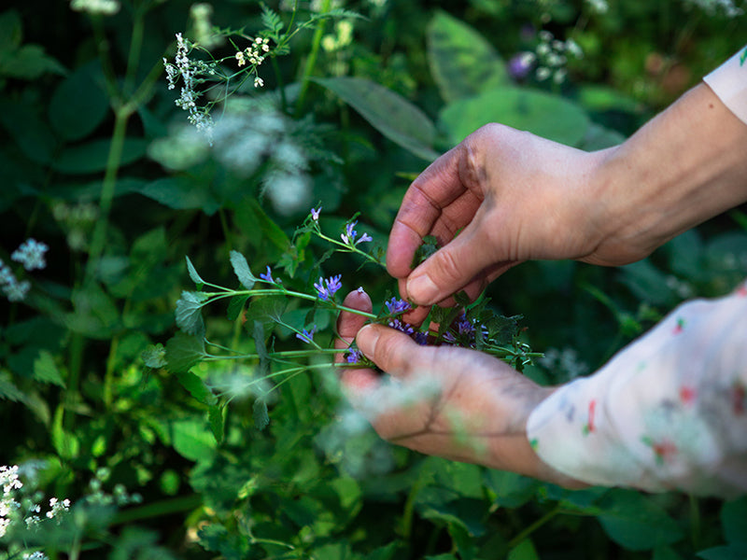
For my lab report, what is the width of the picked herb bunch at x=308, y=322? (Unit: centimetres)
My estimate is 9.6 cm.

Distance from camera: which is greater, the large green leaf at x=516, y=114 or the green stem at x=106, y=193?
The large green leaf is deeper.

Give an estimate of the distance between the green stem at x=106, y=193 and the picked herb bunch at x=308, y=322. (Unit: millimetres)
About 277 mm, straight-line.

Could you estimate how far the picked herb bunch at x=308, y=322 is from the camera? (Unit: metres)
It's 0.604 m away.

